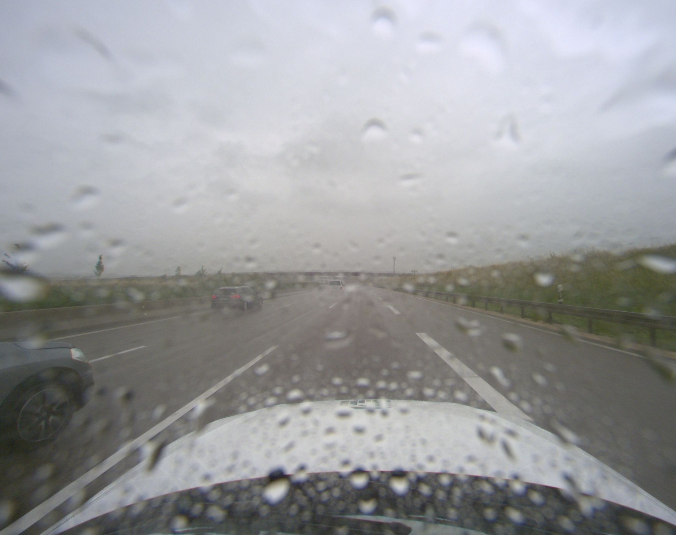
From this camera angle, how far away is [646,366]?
4889 millimetres

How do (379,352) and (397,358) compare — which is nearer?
(397,358)

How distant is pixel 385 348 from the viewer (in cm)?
709

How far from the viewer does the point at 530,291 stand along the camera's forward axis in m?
19.7

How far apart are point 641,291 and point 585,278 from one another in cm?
421

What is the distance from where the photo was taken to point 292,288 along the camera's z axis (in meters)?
49.7

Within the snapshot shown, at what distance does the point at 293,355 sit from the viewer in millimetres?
6691

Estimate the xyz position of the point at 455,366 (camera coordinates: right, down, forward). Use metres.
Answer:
(2.17, 1.79, 5.52)

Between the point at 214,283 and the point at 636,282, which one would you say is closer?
the point at 636,282

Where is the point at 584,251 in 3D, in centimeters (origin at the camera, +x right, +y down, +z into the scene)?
(1630, -104, 1946)

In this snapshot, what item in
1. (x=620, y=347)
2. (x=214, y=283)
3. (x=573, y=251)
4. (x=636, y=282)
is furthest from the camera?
(x=214, y=283)

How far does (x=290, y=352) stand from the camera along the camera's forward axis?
6.83 metres

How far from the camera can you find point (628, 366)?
497cm

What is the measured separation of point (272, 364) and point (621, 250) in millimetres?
19587

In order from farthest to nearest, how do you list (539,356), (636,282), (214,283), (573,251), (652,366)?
(214,283) → (573,251) → (636,282) → (539,356) → (652,366)

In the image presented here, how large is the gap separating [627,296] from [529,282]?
30.2 feet

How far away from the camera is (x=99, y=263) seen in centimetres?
4403

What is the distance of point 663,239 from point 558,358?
49.0ft

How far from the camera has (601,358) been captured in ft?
18.3

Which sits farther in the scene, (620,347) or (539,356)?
(620,347)

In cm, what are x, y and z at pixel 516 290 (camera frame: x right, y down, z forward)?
(1282, 161, 2140)

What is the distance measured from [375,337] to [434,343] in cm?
169

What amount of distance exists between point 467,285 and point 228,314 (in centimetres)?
2472
